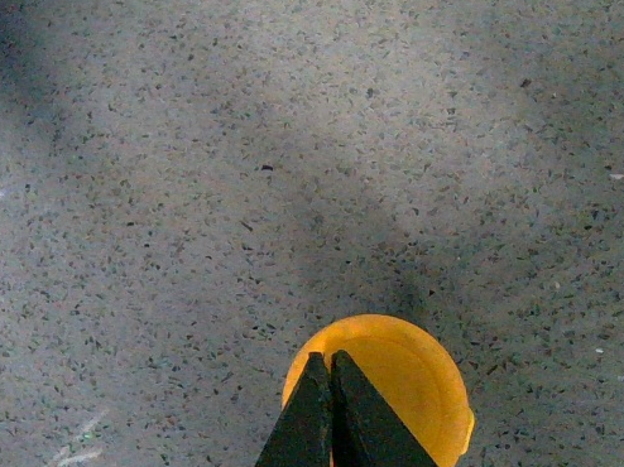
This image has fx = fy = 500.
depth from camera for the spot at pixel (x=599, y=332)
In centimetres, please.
17 centimetres from the camera.
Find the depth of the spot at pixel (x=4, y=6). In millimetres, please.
I'd say 250 millimetres.
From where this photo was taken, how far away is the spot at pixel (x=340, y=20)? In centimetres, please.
It's roughly 22 centimetres from the lens.
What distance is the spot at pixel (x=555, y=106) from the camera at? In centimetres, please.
That's 19 centimetres.
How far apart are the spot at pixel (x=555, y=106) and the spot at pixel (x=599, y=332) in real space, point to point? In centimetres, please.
8 centimetres
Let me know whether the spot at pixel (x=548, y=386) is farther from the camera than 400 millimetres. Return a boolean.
False
